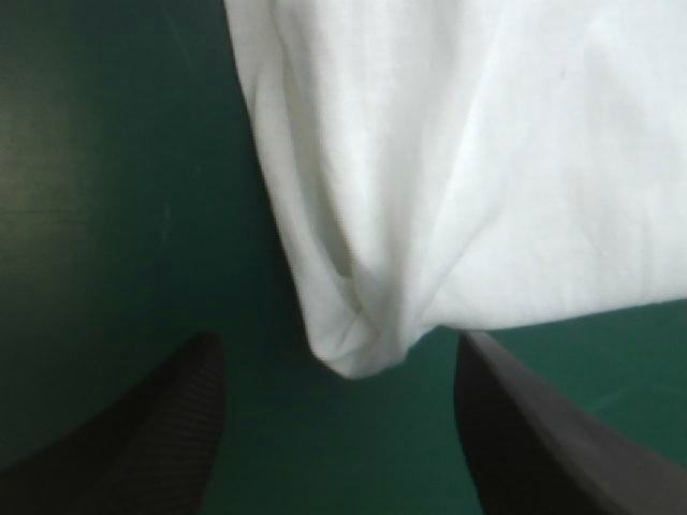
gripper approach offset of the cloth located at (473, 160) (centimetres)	1.4
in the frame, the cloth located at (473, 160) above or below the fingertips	above
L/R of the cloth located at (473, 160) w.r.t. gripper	right
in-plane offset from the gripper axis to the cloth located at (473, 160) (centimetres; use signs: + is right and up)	2.8, 4.5
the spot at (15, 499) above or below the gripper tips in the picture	below
